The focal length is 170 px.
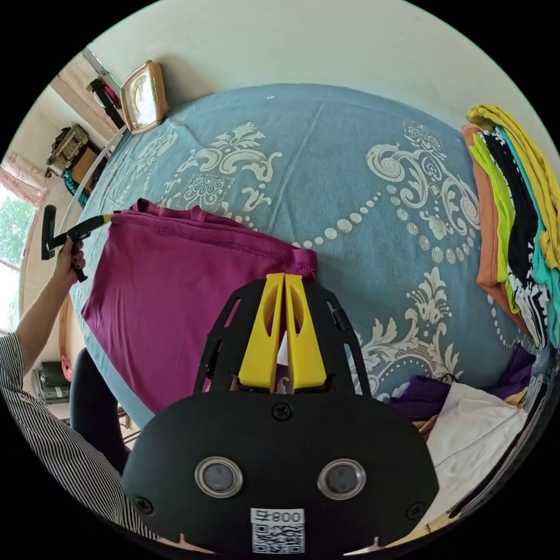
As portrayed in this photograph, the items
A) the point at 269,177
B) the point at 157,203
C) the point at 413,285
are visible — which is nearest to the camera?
the point at 413,285

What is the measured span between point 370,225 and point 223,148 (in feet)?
1.37

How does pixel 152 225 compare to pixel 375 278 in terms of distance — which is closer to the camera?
pixel 375 278

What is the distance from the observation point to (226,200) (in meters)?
0.32

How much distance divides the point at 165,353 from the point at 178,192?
1.269ft

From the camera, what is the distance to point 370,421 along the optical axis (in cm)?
4.0

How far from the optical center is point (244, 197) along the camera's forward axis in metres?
0.31

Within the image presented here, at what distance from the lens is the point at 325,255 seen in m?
0.26

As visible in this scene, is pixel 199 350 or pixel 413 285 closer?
pixel 413 285

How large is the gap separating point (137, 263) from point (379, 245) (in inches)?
20.62

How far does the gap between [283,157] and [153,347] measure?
49.1 centimetres

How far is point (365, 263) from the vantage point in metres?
0.24

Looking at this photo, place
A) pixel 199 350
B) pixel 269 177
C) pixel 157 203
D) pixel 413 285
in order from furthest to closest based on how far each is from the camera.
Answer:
1. pixel 157 203
2. pixel 269 177
3. pixel 199 350
4. pixel 413 285

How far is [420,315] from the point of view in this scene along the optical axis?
0.665 ft

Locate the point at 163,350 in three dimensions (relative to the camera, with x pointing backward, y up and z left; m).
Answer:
(-0.277, -0.139, 0.234)

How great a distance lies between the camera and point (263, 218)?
0.29 meters

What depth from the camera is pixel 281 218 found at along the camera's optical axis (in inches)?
11.25

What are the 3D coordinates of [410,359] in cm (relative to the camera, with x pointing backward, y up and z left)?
(-19.3, -11.9, -19.5)

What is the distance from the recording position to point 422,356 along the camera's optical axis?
18.8cm

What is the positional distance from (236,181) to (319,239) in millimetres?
227

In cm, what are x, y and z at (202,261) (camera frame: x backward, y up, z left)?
(-29.1, 3.4, 14.1)

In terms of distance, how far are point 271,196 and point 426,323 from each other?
1.133 feet
